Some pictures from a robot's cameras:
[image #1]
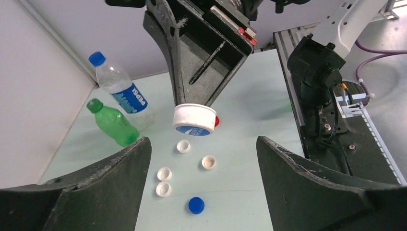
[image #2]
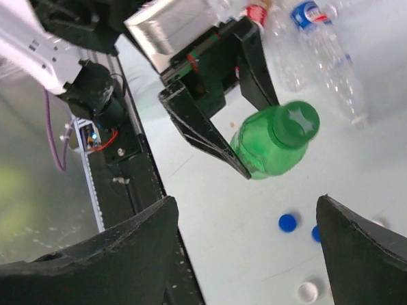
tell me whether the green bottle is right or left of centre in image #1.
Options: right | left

left

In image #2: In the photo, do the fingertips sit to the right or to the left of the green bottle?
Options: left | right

left

